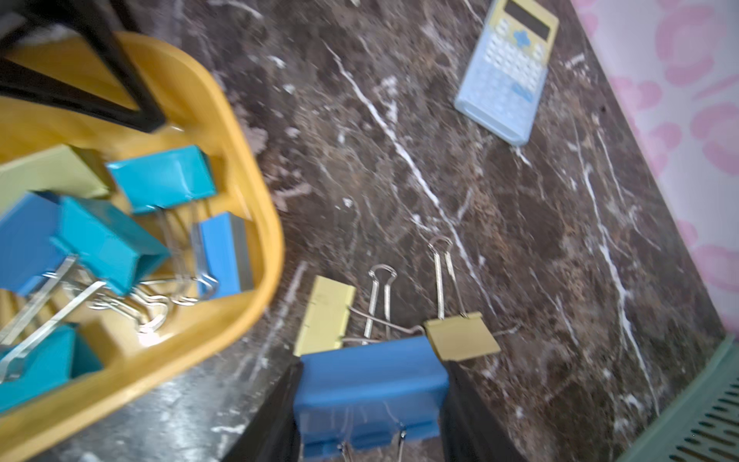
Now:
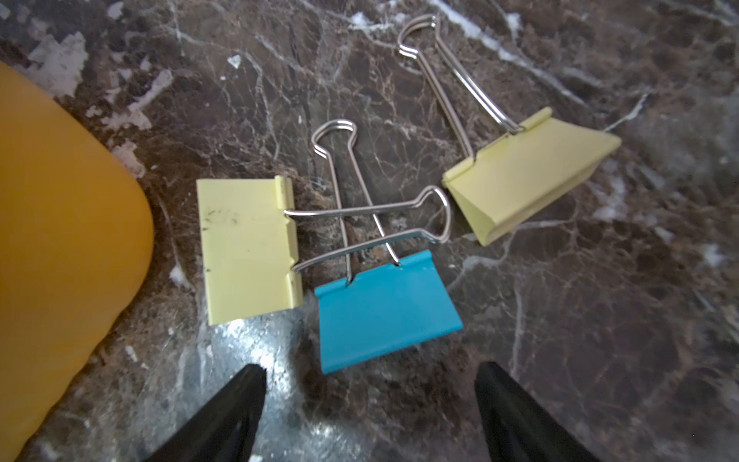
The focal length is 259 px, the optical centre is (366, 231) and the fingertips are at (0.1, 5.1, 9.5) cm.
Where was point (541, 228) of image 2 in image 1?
[459, 367]
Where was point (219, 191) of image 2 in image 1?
[325, 285]
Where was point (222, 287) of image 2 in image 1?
[309, 337]
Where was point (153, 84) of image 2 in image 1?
[296, 187]
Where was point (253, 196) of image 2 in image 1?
[338, 293]
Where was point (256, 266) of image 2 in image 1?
[327, 331]
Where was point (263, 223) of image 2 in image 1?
[337, 309]
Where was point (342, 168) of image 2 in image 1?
[380, 291]
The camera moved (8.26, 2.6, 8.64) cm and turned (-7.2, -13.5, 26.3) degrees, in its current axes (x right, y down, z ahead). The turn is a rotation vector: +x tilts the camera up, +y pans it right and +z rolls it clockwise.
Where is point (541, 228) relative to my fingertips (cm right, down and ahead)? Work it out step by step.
In image 1: (459, 367)
Lens distortion: small, but non-square pixels can throw off triangulation
Depth ~ 11.1 cm
Right of the camera = (x - centre x) * depth / focal length = (541 - 366) * 11.1 / 259 = 7.5 cm
Down from the camera = (y - centre y) * depth / focal length = (228 - 231) * 11.1 / 259 = -0.1 cm
Offset = (right, down, depth) - fingertips = (7.5, -0.1, 11.1) - (0.1, 5.1, 9.5) = (7.4, -5.2, 1.6) cm
If I closed now, would that point be between the fingertips? no
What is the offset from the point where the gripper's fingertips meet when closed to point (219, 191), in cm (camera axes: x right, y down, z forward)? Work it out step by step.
In image 1: (325, 285)
Lens distortion: small
Without the rotation = (325, 285) rotated by (7.2, 13.5, -26.3) degrees = (405, 251)
Disparity in x = 405 - 219 = 186 px
Pixels from centre = 405 - 366 = 39 px
Depth = (focal length * move right - pixels from centre * move ahead) / disparity = (259 * 8.26 - 39 * 8.64) / 186 = (2139.34 - 336.96) / 186 = 1802.38 / 186 = 9.7 cm
Right of the camera = (x - centre x) * depth / focal length = (219 - 366) * 9.7 / 259 = -5.5 cm
Down from the camera = (y - centre y) * depth / focal length = (191 - 231) * 9.7 / 259 = -1.5 cm
Offset = (right, down, depth) - fingertips = (-5.5, -1.5, 9.7) - (0.1, 5.1, 9.5) = (-5.6, -6.6, 0.2) cm
If I closed now, would that point be between the fingertips? no
